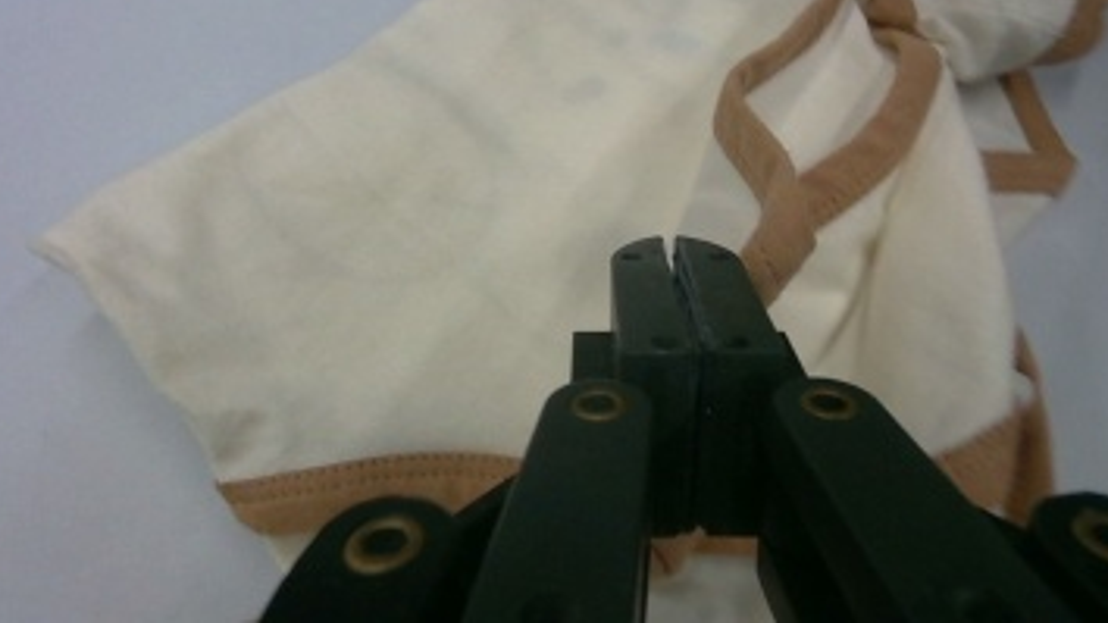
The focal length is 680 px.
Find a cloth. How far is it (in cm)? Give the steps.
Pixel: (339, 267)
Endpoints: (39, 248), (1072, 168)
Size in the image = √((1072 − 39)² + (248 − 168)²) = 1036 px
True size ≈ 24.9 cm
Distance from the camera = focal length × true size / size in the image = 680 × 24.9 / 1036 = 16.3 cm
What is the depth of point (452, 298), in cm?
15.6
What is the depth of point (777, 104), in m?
0.173
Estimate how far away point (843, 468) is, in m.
0.062
